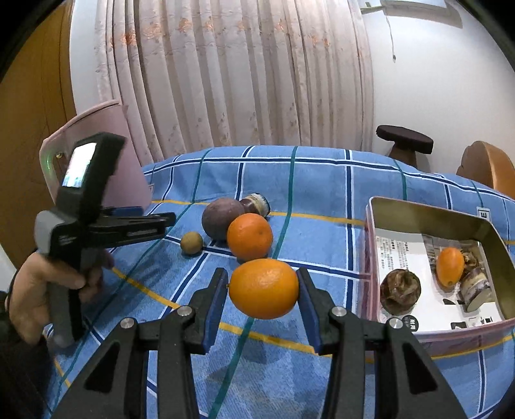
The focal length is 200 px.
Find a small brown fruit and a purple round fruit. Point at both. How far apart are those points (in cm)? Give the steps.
Small brown fruit: pixel (192, 242), depth ~ 20.9 cm
Purple round fruit: pixel (222, 218), depth ~ 20.1 cm
Gap across the image ~ 4.5 cm
Depth gap = 20.9 - 20.1 = 0.8 cm
Total distance = sqrt(gap across the image**2 + depth gap**2) = sqrt(4.5**2 + 0.8**2) = 4.6 cm
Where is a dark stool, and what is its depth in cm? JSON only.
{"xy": [404, 140], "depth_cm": 127.5}
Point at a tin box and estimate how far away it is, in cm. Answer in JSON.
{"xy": [427, 219], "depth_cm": 17.0}
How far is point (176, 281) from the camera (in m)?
0.184
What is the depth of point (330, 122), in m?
1.442
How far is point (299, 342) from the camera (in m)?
0.125
